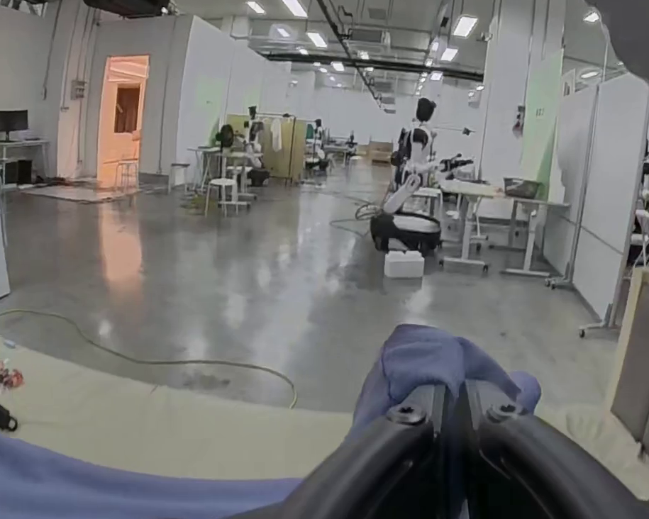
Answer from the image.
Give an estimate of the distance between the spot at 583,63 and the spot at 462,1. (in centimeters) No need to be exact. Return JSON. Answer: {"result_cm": 235}
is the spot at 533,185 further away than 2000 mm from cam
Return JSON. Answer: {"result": true}
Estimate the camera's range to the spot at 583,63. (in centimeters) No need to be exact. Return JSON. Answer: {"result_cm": 509}
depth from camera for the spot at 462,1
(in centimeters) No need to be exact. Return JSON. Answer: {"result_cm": 550}
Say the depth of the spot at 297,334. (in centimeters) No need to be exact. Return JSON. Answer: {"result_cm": 234}
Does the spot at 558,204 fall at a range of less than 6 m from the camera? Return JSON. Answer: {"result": true}
